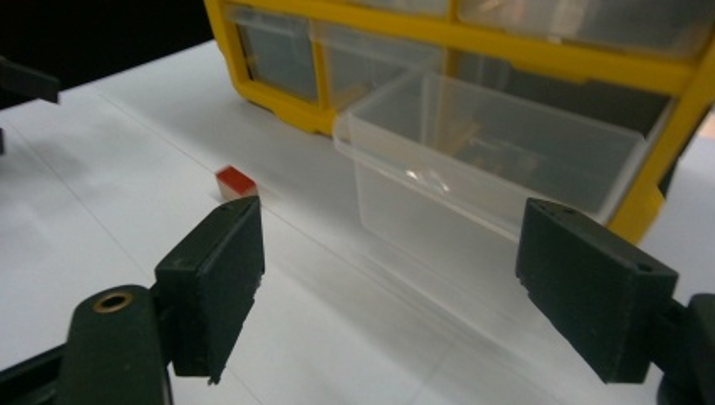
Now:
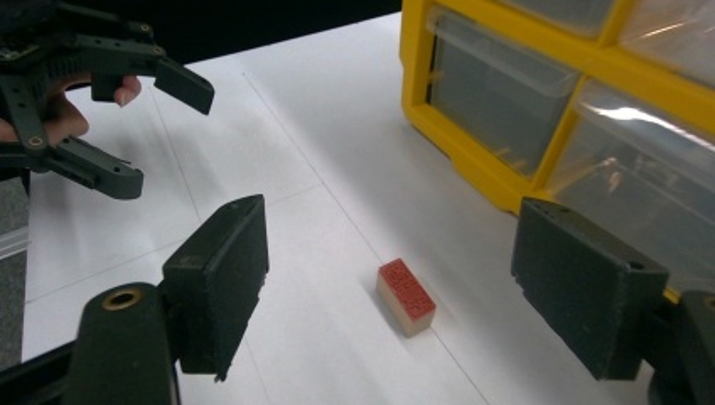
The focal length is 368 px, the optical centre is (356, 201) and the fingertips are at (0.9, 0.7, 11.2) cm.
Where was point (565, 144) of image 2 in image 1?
[325, 70]
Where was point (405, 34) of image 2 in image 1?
[216, 29]
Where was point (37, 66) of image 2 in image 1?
out of view
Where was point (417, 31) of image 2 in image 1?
[221, 23]
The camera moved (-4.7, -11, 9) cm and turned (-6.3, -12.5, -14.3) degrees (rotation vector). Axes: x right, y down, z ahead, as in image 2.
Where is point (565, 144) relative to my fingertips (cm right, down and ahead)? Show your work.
Same point in image 1: (325, 70)
Lens distortion: small
With the camera's turn undone = (325, 70) rotated by (6.3, 12.5, 14.3) degrees = (446, 27)
Parallax in x = 446 − 565 = -119 px
Pixels from centre = 446 − 356 = 90 px
Depth = (focal length × move right − pixels from centre × move ahead) ÷ parallax = (368 × (-4.7) − 90 × 9) ÷ (-119) = (-1729.6 − 810) ÷ (-119) = -2539.6 ÷ (-119) = 21.3 cm
Right of the camera = (x − centre x) × depth ÷ focal length = (565 − 356) × 21.3 ÷ 368 = 12.1 cm
Down from the camera = (y − centre y) × depth ÷ focal length = (144 − 201) × 21.3 ÷ 368 = -3.3 cm
From the fingertips = (right, down, depth) − fingertips = (12.1, -3.3, 21.3) − (0.9, 0.7, 11.2) = (11.2, -4.0, 10.1) cm
Between the fingers? no
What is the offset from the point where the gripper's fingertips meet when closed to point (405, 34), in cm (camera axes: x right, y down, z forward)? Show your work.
Same point in image 1: (216, 29)
Lens distortion: small
With the camera's turn undone = (216, 29) rotated by (6.3, 12.5, 14.3) degrees = (347, -34)
Parallax in y = -34 − 34 = -68 px
Pixels from centre = -34 − 201 = -235 px
Depth = (focal length × move down − pixels from centre × move ahead) ÷ parallax = (368 × (-11) − (-235) × 9) ÷ (-68) = (-4048 − (-2115)) ÷ (-68) = -1933 ÷ (-68) = 28.4 cm
Right of the camera = (x − centre x) × depth ÷ focal length = (405 − 356) × 28.4 ÷ 368 = 3.8 cm
Down from the camera = (y − centre y) × depth ÷ focal length = (34 − 201) × 28.4 ÷ 368 = -12.9 cm
From the fingertips = (right, down, depth) − fingertips = (3.8, -12.9, 28.4) − (0.9, 0.7, 11.2) = (2.9, -13.6, 17.2) cm
Between the fingers? no
